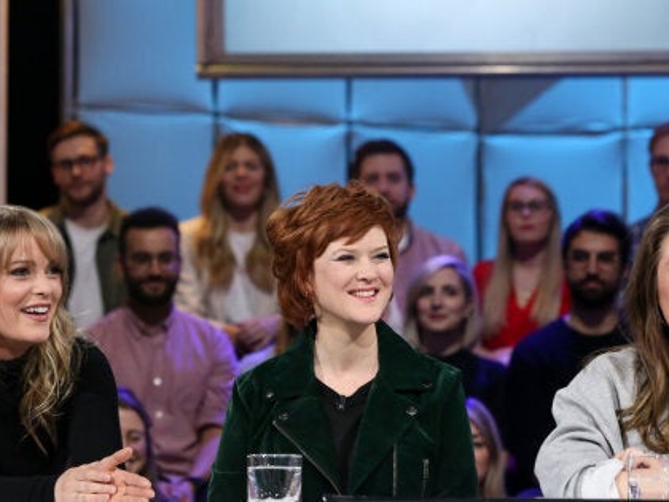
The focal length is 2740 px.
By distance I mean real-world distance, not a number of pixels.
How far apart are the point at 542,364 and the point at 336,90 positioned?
1934 millimetres

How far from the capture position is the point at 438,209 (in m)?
11.0

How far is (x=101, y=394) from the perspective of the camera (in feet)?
19.9

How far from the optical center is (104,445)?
235 inches

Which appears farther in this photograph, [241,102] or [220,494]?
[241,102]

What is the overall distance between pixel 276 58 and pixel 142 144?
99 cm

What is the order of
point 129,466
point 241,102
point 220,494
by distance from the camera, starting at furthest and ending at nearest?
point 241,102 > point 129,466 > point 220,494

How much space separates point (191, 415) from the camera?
10.1 meters

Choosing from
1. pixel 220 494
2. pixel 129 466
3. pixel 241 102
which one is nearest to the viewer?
pixel 220 494

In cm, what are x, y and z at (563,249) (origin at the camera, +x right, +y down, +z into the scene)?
(85, -1, 1023)

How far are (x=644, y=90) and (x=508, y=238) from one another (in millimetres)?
968

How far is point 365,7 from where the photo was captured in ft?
33.4

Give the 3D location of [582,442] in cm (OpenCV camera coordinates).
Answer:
(48, 37, 536)

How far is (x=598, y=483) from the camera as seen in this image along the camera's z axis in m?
4.95

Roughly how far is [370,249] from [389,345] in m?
0.29

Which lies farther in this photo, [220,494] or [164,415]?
[164,415]

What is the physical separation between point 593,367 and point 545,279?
474cm

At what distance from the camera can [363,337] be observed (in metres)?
5.63

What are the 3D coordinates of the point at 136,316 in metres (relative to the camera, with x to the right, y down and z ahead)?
(-0.75, 0.25, 10.33)

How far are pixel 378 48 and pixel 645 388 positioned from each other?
15.4 feet

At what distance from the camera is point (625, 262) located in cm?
1016

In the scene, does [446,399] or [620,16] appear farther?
[620,16]

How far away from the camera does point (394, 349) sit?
5676mm
